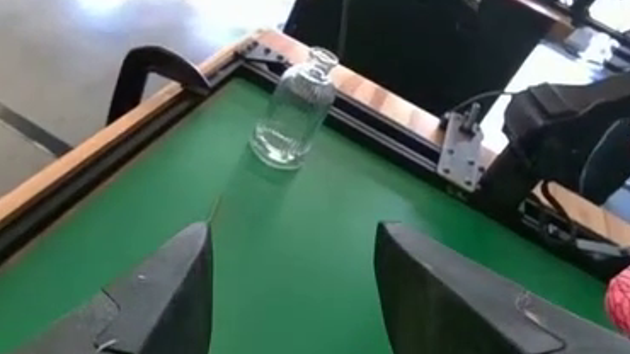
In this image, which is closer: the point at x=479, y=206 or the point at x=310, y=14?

point at x=479, y=206

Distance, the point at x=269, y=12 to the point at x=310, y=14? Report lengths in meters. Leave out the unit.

1.19

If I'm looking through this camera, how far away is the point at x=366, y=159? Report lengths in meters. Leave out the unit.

0.69

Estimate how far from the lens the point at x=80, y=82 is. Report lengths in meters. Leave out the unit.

1.91

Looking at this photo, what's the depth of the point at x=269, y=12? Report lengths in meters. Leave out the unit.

3.09

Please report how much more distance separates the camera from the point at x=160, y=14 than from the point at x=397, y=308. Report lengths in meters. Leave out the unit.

2.45

